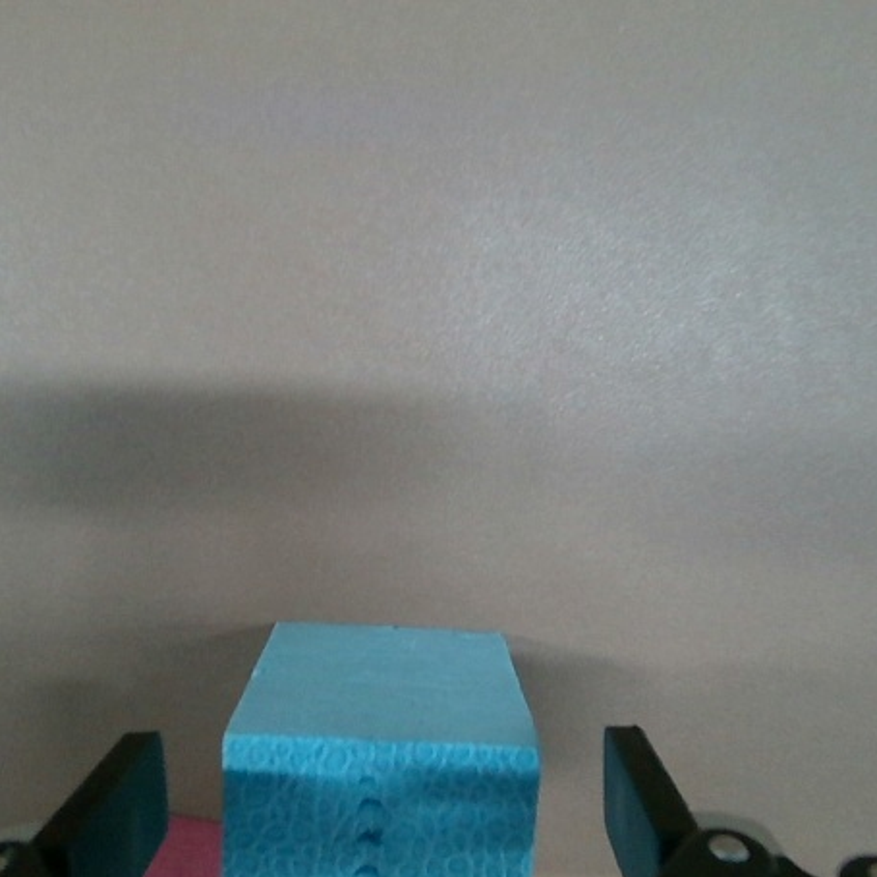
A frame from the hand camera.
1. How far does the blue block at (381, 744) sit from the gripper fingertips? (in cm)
roughly 3.0 centimeters
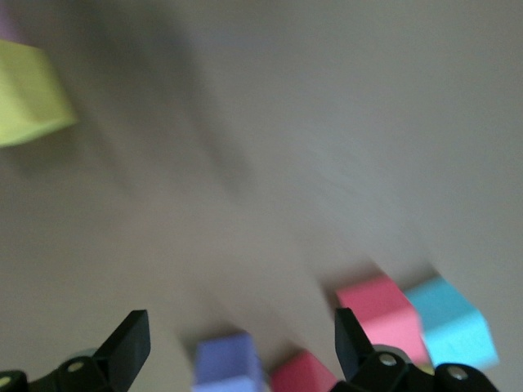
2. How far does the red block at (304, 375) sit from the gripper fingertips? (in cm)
roughly 22.9 centimeters
